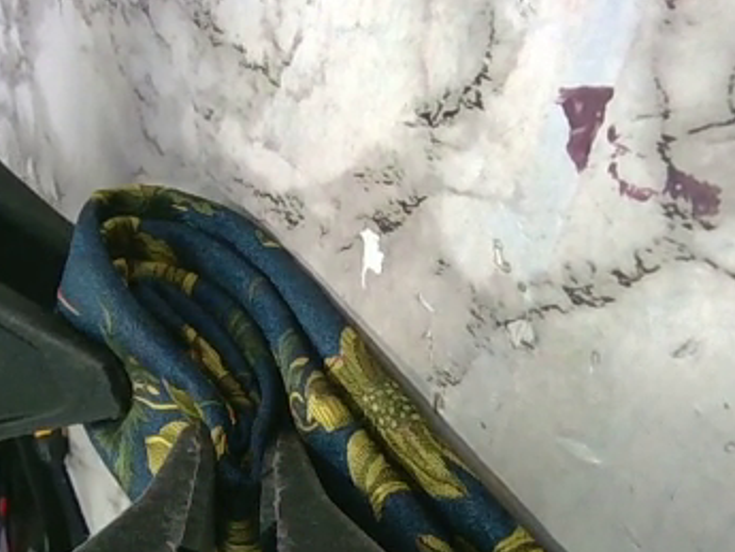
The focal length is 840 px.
estimated depth of the spot at (x=239, y=135) (centimeters): 17
relative depth the spot at (x=33, y=160) wrt the spot at (x=197, y=154) (centimeters): 15
camera-to-spot at (x=322, y=391) distance (centimeters): 13
the spot at (x=729, y=169) depth (from camera) (centimeters): 8
the spot at (x=429, y=527) distance from lens (centimeters): 11
